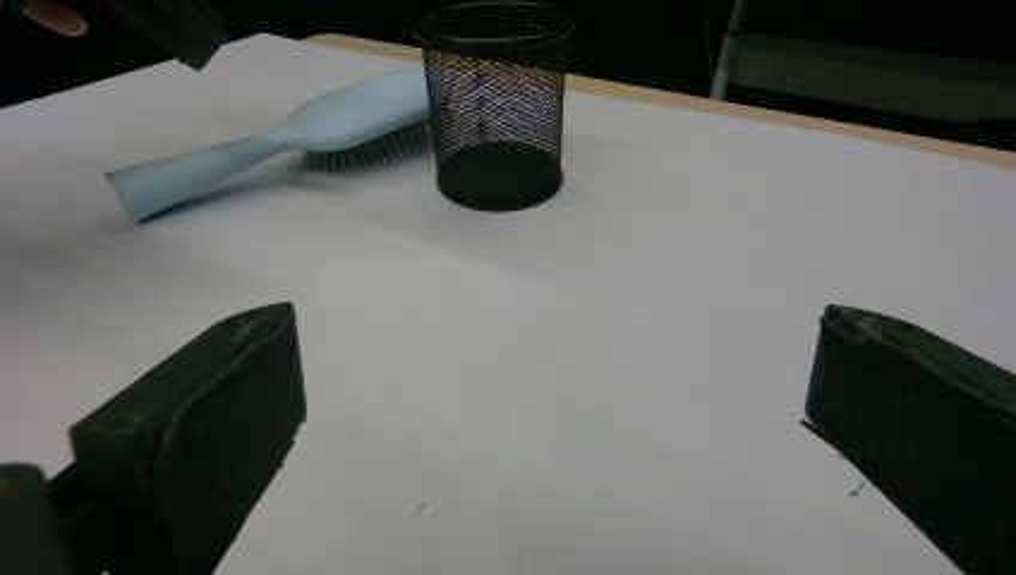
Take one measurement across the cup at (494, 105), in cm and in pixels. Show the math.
Physical size ≈ 7.4 cm
Opposite edges: (430, 105), (561, 105)
Size in the image = 561 - 430 = 131 px
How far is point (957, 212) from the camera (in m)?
0.312
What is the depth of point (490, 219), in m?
0.312
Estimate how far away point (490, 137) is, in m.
0.288
